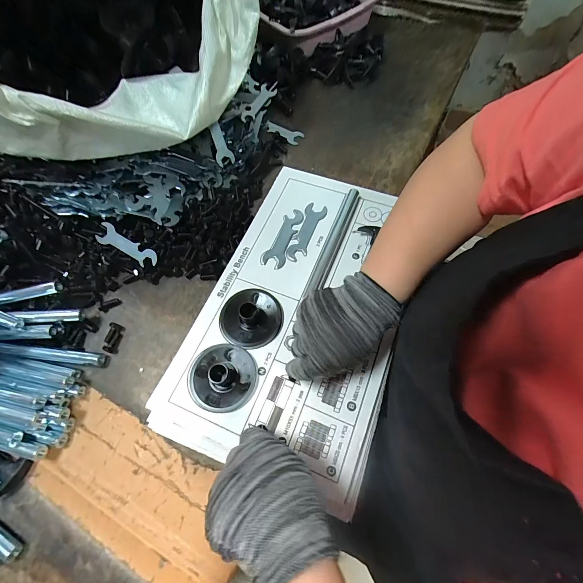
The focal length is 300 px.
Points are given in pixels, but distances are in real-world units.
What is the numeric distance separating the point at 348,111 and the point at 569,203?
45.4 centimetres

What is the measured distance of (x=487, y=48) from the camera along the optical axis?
1.001 m

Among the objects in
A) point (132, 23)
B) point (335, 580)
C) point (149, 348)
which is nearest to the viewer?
point (335, 580)

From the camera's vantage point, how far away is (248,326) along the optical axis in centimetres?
35.6

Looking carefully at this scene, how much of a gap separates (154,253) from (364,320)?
284 millimetres

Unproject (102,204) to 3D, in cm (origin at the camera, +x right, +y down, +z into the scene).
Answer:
(-25.7, -11.9, 41.3)

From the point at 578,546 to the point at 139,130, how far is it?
1.565 ft

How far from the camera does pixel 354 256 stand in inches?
15.53

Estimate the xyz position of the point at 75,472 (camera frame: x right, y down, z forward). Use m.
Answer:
(-0.230, 0.192, 0.322)

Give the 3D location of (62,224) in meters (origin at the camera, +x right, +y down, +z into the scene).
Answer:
(-0.311, -0.091, 0.412)

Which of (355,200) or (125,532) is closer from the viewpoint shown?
(125,532)

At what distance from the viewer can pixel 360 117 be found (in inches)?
21.04

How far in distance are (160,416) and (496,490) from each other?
301 millimetres

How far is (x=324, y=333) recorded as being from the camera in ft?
0.891

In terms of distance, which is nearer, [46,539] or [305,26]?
[46,539]

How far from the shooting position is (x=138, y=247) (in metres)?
0.395

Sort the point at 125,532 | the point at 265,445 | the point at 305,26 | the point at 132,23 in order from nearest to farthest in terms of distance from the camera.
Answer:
the point at 265,445
the point at 125,532
the point at 132,23
the point at 305,26

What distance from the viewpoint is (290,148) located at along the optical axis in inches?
20.27

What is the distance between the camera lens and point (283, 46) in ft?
1.858

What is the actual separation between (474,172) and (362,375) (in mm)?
222

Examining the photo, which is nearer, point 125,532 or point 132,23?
point 125,532

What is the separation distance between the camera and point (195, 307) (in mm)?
393

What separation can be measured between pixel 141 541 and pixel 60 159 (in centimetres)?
44.8
